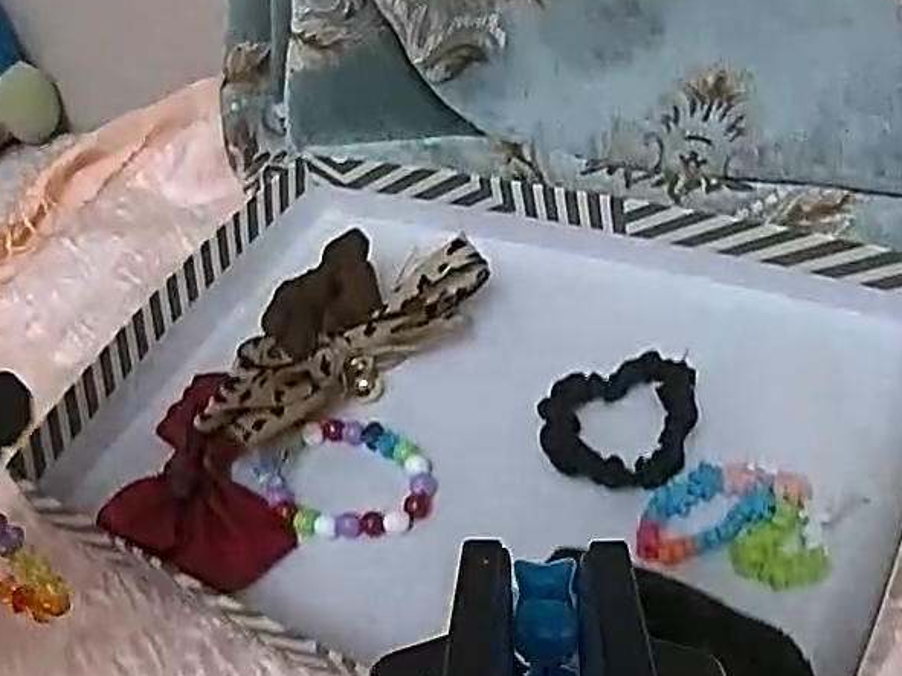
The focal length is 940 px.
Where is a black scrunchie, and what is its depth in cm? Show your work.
Position in the image: (560, 418)
Edge pixels: (541, 421), (696, 421)
Size in the image = 696 - 541 = 155 px
True size ≈ 5.9 cm
Depth = focal length × true size / size in the image = 940 × 5.9 / 155 = 35.8 cm
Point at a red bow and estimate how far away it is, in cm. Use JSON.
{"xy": [188, 515], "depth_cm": 33.9}
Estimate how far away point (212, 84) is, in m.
0.664
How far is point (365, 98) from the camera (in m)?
0.505
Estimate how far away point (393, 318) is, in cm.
38.9
